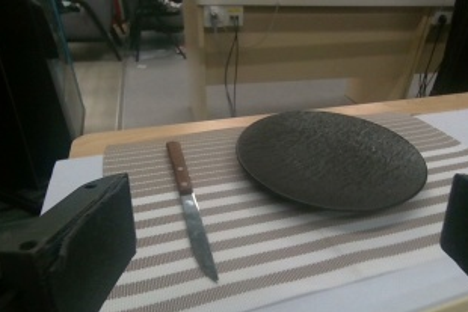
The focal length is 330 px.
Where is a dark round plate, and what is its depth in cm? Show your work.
Position in the image: (328, 159)
Edges: (237, 142), (425, 179)
Apparent size = √((425 - 237)² + (179 - 142)²) = 192 px
Physical size ≈ 20.2 cm
Depth = focal length · physical size / apparent size = 330 · 20.2 / 192 = 34.7 cm
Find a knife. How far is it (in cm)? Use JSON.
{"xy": [201, 249], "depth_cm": 26.8}
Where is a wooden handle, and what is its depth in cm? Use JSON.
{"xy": [174, 149], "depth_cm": 37.6}
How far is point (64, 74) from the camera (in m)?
1.374
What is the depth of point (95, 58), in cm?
286.5
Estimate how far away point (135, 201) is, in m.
0.318
